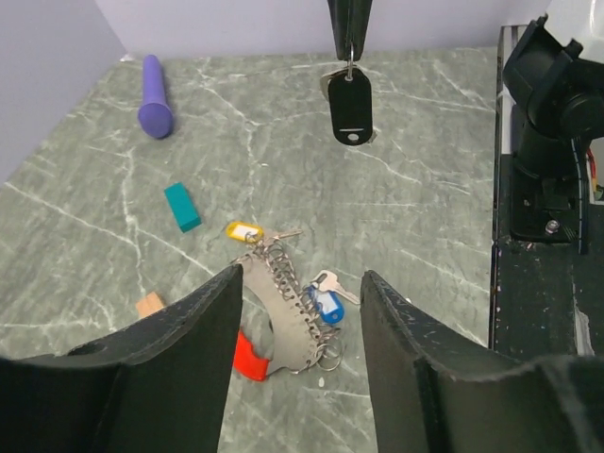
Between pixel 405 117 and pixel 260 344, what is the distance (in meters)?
0.343

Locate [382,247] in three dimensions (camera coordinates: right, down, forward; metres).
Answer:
(0.084, 0.022, 0.421)

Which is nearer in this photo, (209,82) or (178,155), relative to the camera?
(178,155)

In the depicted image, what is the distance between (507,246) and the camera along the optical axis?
38.6 cm

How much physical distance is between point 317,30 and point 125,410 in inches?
28.49

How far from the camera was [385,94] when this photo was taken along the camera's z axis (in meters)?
0.570

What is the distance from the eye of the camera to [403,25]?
2.092ft

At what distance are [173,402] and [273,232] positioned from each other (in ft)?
1.265

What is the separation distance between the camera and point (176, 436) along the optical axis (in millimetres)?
83

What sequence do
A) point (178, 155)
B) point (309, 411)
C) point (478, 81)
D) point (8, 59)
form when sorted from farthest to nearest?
point (8, 59) > point (178, 155) > point (478, 81) > point (309, 411)

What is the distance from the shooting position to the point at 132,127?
0.663 meters

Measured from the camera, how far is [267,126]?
586mm

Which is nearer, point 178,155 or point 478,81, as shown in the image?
point 478,81

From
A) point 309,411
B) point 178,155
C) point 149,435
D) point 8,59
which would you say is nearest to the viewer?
point 149,435

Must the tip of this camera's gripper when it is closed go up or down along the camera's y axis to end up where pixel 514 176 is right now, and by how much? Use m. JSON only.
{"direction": "up", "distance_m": 0.072}

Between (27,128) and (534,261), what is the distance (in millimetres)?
757

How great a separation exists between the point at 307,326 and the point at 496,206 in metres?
0.233

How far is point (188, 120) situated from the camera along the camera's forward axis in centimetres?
64.0

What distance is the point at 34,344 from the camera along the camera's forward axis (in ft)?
1.475

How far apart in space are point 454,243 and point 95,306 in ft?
1.294

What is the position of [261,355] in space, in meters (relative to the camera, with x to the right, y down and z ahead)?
(-0.037, 0.120, 0.381)

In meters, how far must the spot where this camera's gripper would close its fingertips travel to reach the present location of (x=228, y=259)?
0.320

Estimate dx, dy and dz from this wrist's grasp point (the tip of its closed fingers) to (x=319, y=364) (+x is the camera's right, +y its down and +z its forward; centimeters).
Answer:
(1.6, 10.5, 21.4)

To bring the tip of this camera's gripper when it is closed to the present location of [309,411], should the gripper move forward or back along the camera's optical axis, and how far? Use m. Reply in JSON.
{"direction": "forward", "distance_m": 0.192}

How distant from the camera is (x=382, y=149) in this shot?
506mm

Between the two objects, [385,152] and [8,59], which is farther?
[8,59]

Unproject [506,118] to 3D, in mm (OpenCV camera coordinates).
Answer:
(250, -132, 486)
